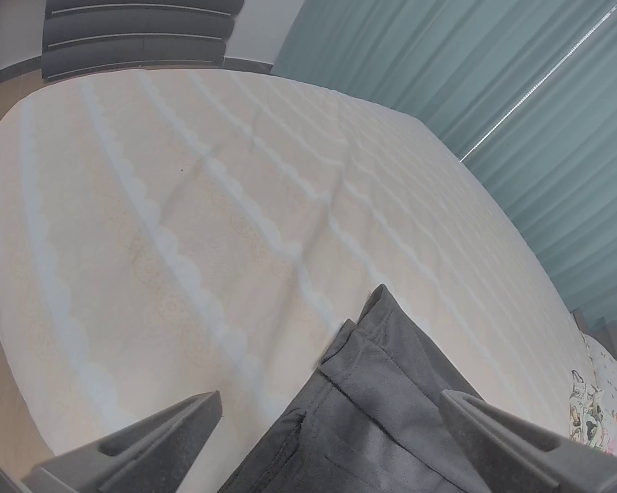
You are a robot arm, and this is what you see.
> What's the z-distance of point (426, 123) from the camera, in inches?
54.9
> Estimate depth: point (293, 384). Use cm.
13.4
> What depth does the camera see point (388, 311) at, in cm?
17.9
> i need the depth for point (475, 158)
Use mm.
1242
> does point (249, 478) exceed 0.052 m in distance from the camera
yes
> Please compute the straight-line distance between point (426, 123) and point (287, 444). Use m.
1.773
